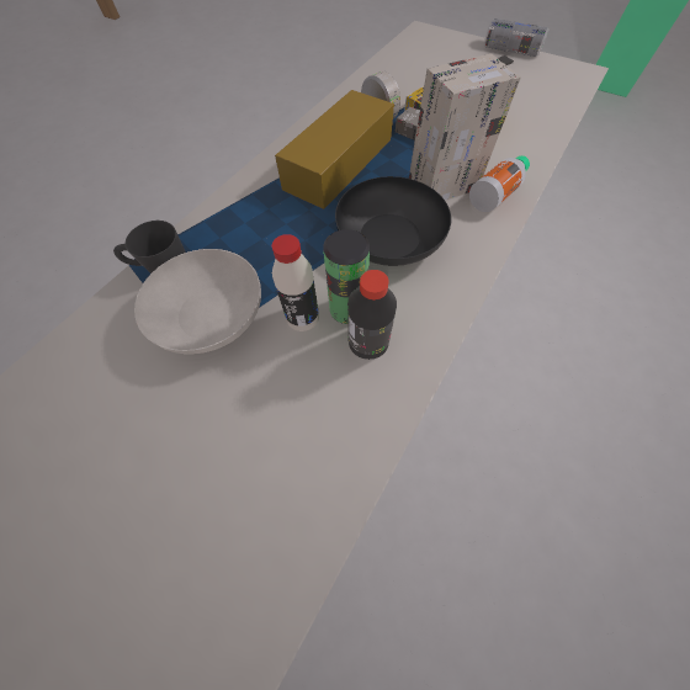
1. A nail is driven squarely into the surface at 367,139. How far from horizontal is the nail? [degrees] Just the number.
1
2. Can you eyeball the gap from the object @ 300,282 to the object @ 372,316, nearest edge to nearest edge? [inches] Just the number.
2
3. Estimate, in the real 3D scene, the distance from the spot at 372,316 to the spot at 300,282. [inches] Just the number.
4
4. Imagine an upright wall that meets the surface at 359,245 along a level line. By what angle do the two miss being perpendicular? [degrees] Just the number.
2
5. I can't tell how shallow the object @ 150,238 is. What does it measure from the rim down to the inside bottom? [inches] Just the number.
2
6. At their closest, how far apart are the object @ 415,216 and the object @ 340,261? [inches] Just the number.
2
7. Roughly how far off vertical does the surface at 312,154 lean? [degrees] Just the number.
90
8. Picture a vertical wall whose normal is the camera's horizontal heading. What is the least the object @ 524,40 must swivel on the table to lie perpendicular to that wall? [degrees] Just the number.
62
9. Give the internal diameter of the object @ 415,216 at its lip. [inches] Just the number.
7
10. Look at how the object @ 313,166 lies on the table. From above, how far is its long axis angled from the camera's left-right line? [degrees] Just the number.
57
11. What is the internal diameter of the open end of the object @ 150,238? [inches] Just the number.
3
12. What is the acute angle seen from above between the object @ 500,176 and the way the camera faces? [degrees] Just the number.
47
